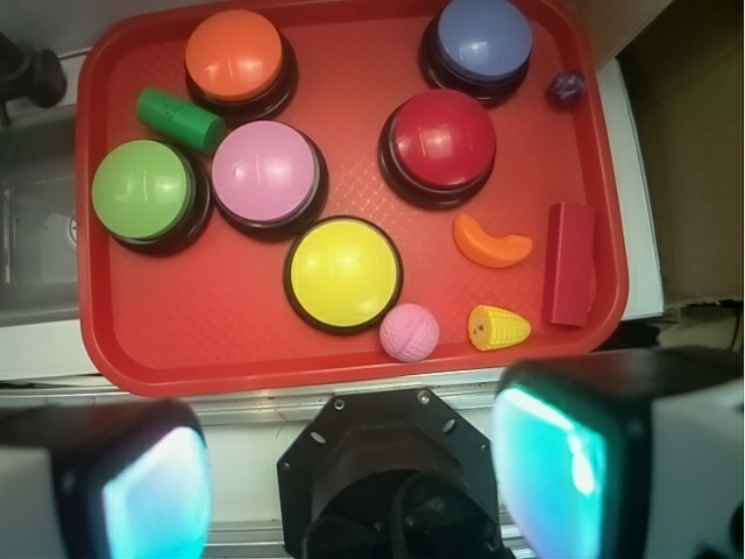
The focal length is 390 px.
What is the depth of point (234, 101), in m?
0.272
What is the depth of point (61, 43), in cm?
29.2
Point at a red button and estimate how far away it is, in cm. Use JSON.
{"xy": [440, 143], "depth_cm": 25.9}
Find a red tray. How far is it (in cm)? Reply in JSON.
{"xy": [220, 337], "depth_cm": 28.7}
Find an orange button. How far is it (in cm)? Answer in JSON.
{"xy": [235, 57], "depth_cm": 26.2}
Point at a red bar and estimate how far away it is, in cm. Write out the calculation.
Position in the image: (568, 263)
Edge pixels: (567, 325), (575, 204)
Size in the image = sqrt((575 - 567)^2 + (325 - 204)^2) = 121 px
True size ≈ 9.3 cm
Distance = focal length * true size / size in the image = 390 * 9.3 / 121 = 30.0 cm
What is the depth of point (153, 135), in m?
0.293
